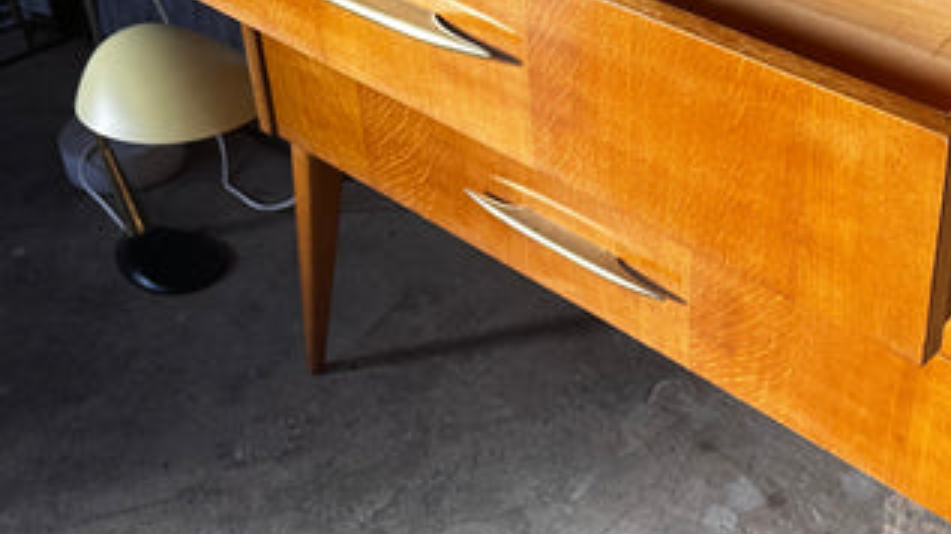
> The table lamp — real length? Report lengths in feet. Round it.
roughly 1 ft
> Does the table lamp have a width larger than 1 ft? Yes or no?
no
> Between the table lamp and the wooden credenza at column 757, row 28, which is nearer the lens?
the wooden credenza
